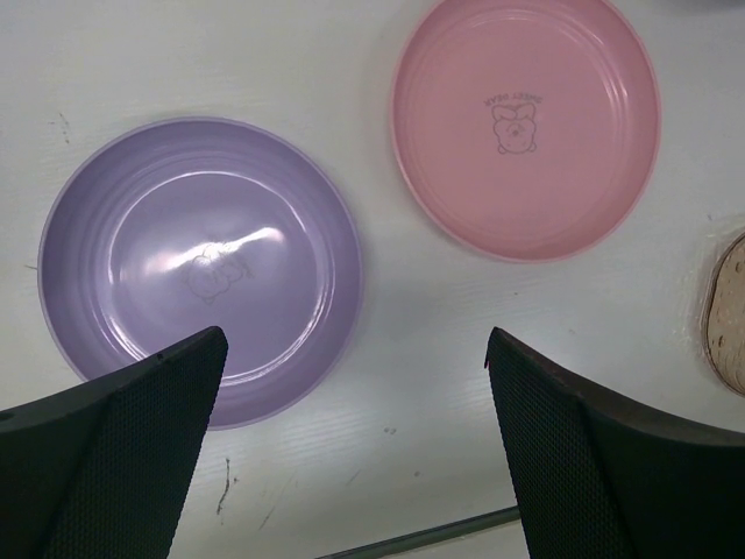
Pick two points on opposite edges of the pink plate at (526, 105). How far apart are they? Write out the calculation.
Physical span ≈ 20.4 cm
Edges: (392, 130), (659, 130)
Span in pixels = 659 − 392 = 267 px
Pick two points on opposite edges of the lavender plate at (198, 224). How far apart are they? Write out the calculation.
Physical span ≈ 19.8 cm
Edges: (53, 209), (354, 323)
Span in pixels = √((354 − 53)² + (323 − 209)²) = 322 px
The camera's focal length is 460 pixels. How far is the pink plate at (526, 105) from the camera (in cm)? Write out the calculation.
Distance = focal length × physical span / span in pixels = 460 × 20.4 / 267 = 35.1 cm
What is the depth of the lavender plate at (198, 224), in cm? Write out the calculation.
Distance = focal length × physical span / span in pixels = 460 × 19.8 / 322 = 28.3 cm
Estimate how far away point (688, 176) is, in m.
0.358
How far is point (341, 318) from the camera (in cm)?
31.6
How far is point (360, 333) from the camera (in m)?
0.328
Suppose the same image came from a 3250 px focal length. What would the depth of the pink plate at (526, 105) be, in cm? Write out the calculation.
Distance = focal length × physical span / span in pixels = 3250 × 20.4 / 267 = 248.3 cm
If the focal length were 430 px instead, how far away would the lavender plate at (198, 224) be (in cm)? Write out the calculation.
Distance = focal length × physical span / span in pixels = 430 × 19.8 / 322 = 26.4 cm
